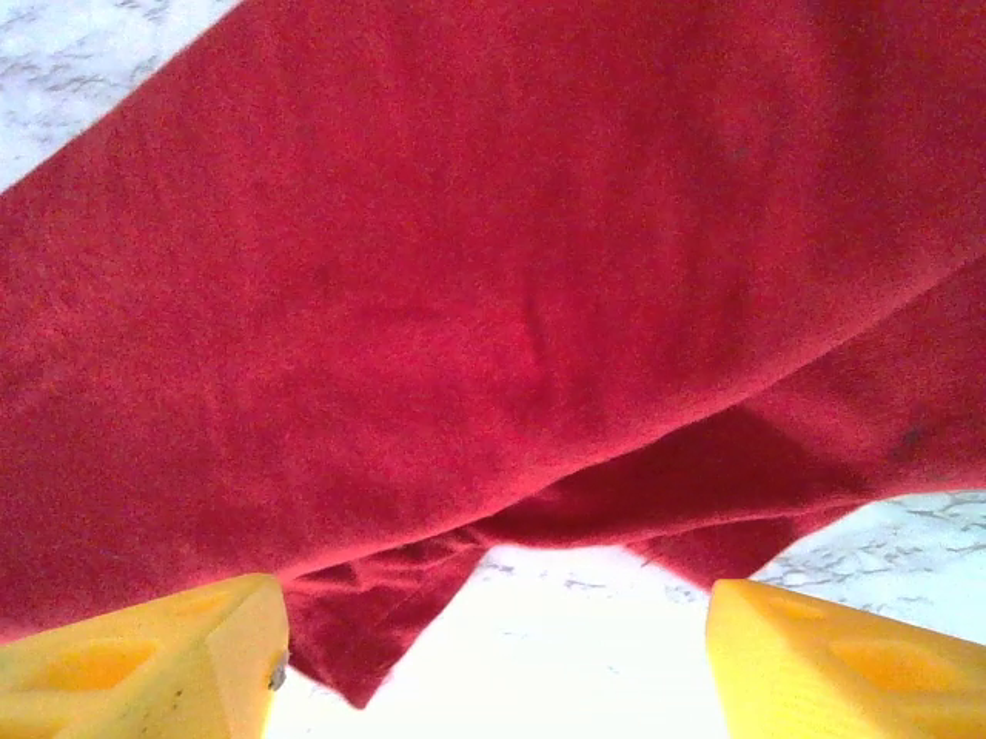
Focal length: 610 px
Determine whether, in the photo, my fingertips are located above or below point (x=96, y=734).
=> Above.
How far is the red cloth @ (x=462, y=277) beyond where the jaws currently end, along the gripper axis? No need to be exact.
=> Roughly 12 centimetres.
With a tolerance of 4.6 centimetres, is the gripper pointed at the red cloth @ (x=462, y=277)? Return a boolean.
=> True
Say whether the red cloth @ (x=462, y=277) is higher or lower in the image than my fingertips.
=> Higher.
